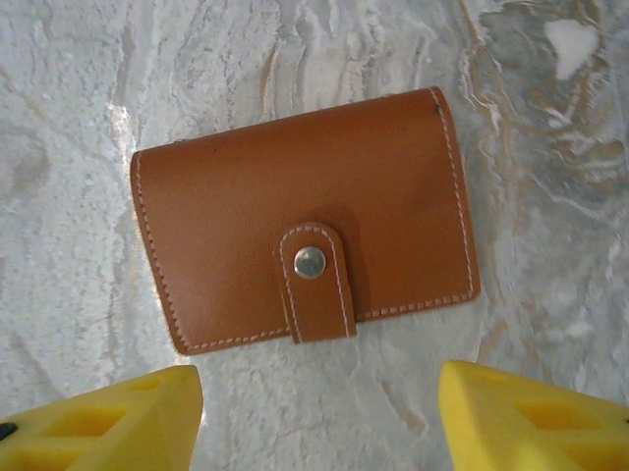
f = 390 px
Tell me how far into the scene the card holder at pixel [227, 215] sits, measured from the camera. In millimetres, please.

Approx. 122 millimetres

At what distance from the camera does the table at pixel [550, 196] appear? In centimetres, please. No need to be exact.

Approx. 14 centimetres

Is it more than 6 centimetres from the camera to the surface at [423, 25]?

Yes

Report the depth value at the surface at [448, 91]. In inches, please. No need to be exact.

Approx. 6 inches

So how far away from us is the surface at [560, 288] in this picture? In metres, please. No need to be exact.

Approx. 0.14 metres

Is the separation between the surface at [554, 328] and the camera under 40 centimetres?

Yes

